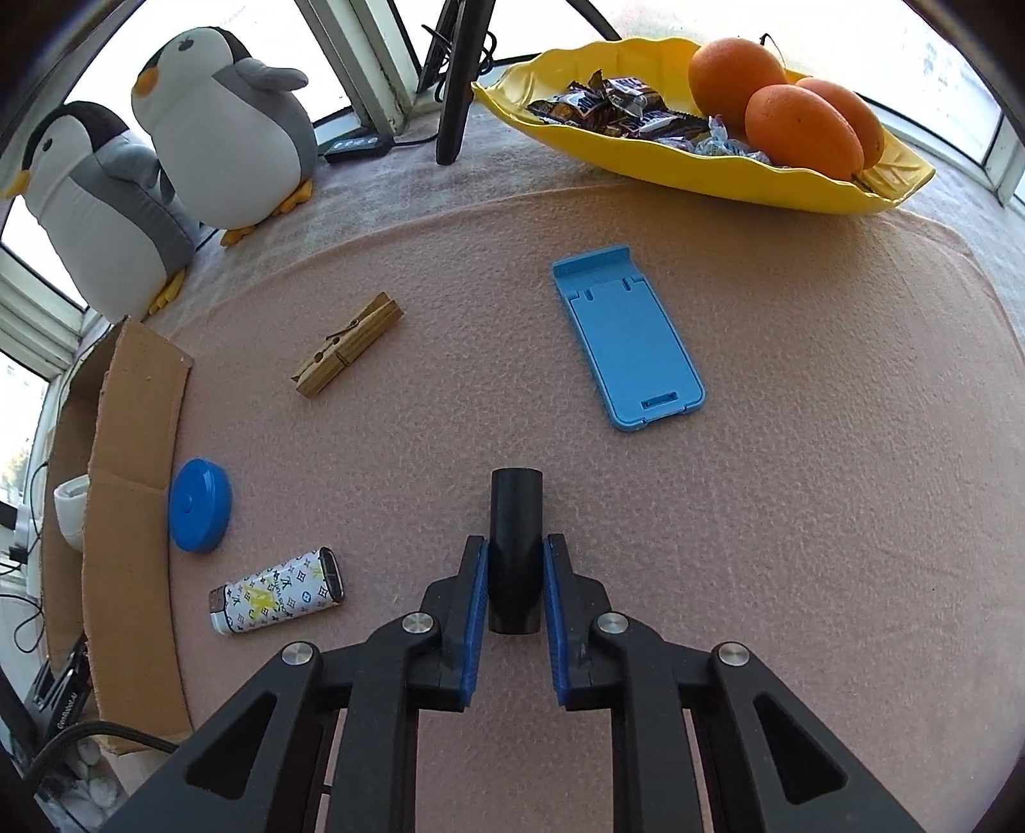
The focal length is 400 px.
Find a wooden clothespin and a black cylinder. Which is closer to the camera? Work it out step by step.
Wooden clothespin: at (378, 316), depth ≈ 16.2 cm
Black cylinder: at (517, 496), depth ≈ 12.1 cm
Depths: 12.1 < 16.2
Closer: black cylinder
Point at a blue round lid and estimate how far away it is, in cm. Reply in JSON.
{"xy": [200, 493], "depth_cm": 15.1}
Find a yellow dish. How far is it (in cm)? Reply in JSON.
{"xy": [756, 189], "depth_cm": 11.6}
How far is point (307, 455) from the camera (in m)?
0.16
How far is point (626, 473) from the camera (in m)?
0.13
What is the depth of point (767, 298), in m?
0.14
